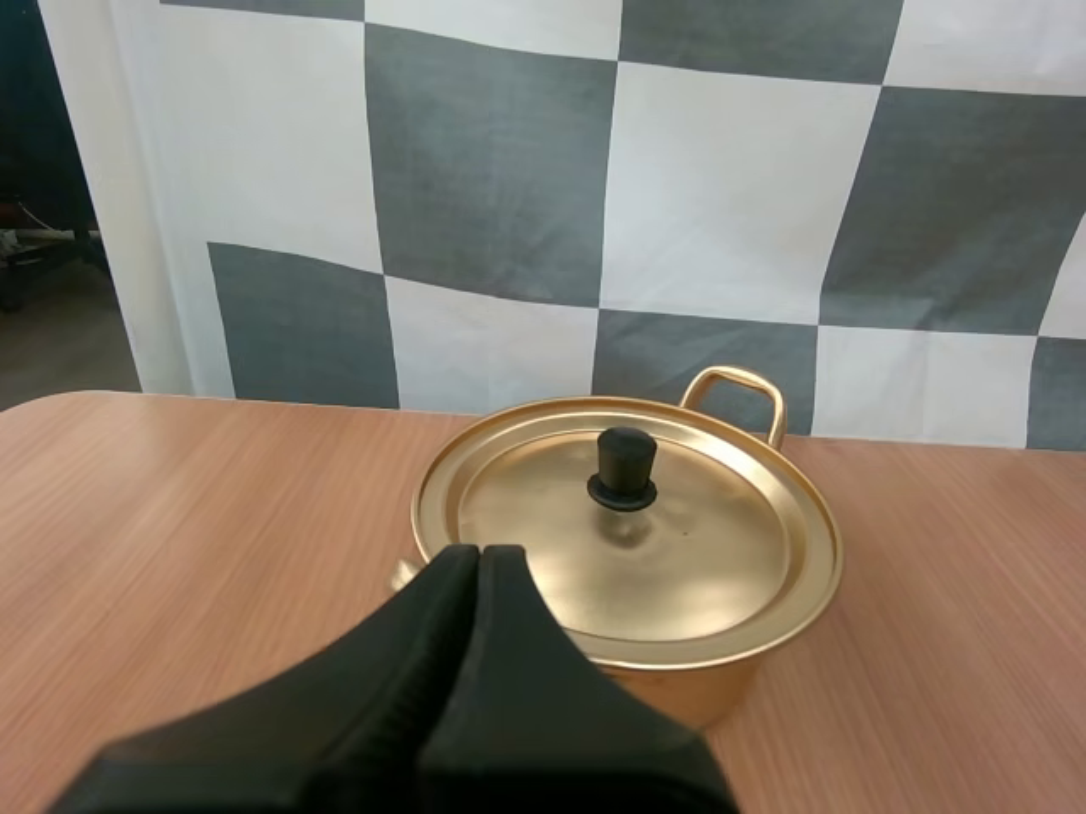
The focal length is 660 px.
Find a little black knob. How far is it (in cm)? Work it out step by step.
Location: (621, 468)
Endpoints: (621, 511), (624, 428)
Apparent size = sqrt((624 - 621)**2 + (511 - 428)**2) = 83 px
Physical size ~ 3.3 cm
Distance from the camera = focal length * physical size / apparent size = 660 * 3.3 / 83 = 26.2 cm
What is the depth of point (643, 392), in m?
0.464
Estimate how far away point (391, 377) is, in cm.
51.7
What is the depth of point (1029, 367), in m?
0.465
